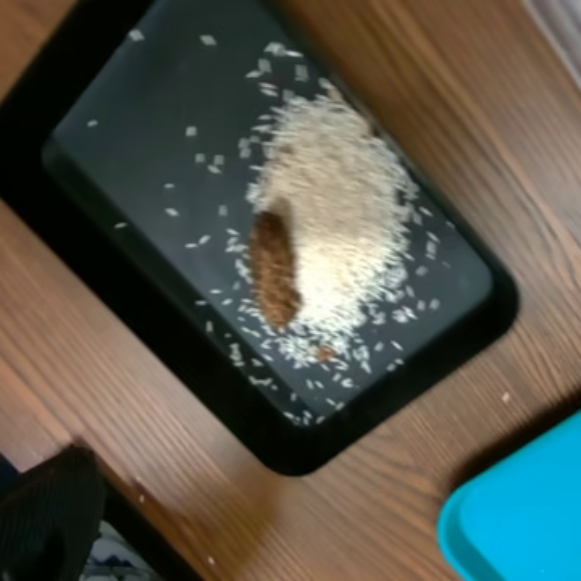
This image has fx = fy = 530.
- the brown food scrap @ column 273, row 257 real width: 2.4 cm
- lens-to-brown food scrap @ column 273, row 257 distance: 29.6 cm
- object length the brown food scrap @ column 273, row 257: 6.8 cm
